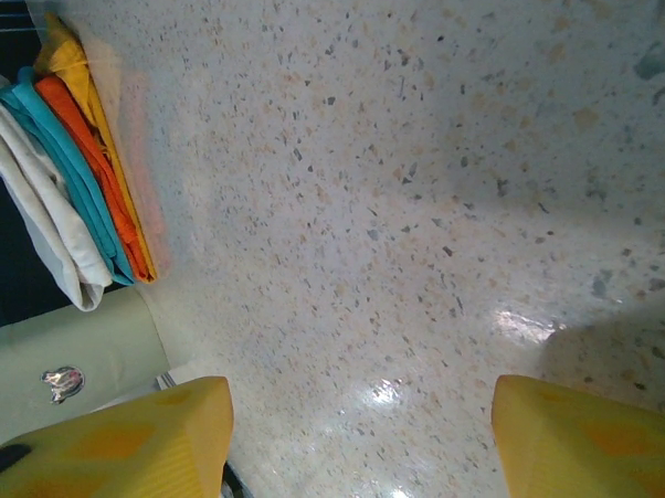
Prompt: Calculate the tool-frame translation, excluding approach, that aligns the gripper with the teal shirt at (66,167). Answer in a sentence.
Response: Move the gripper 25.1 cm to the left and 3.7 cm down.

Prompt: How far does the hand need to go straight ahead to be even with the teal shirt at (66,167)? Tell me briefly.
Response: 28.8 cm forward.

